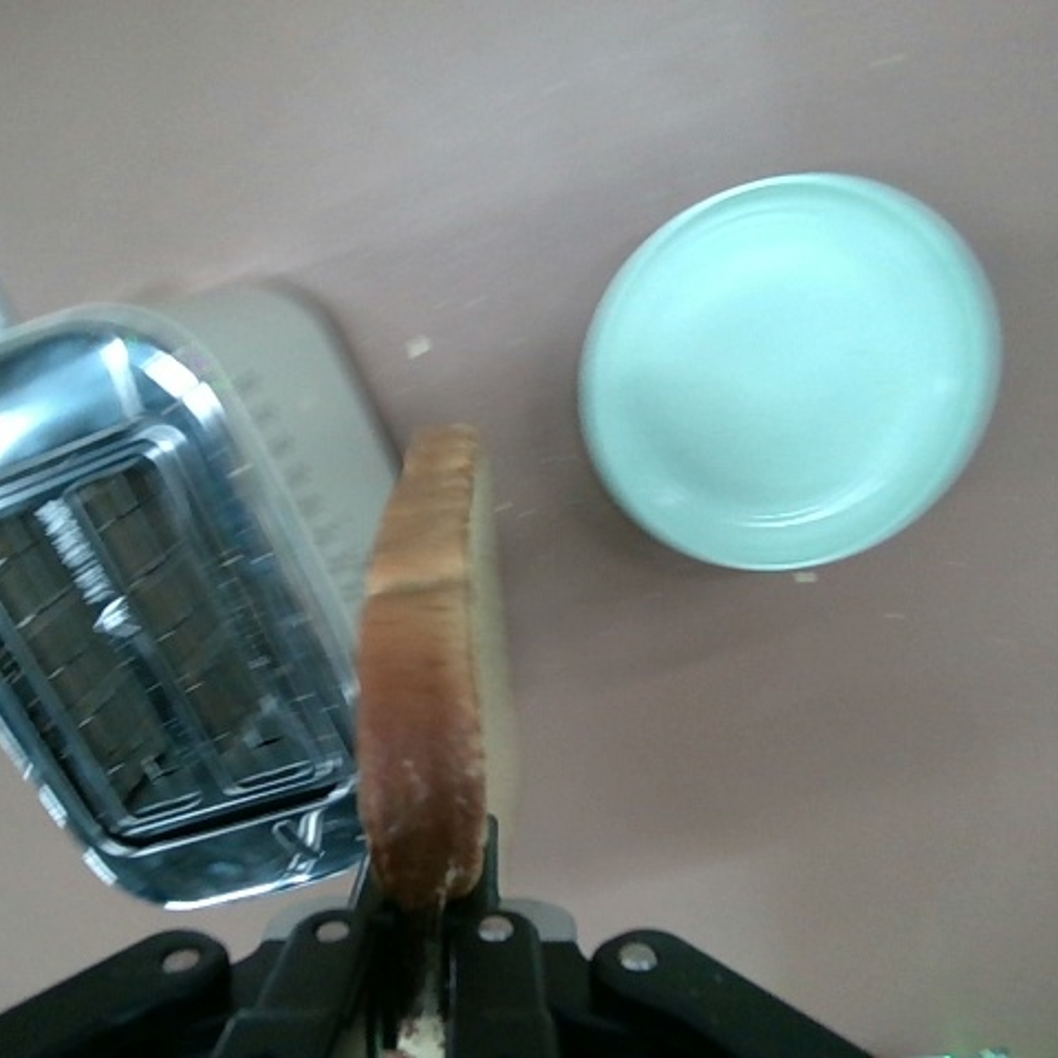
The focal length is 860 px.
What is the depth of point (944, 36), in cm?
39.2
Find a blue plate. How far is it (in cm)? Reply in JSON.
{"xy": [792, 353], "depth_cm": 43.9}
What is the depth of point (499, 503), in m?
0.487
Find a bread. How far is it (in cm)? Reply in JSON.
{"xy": [433, 682], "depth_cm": 12.2}
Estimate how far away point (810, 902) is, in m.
0.566
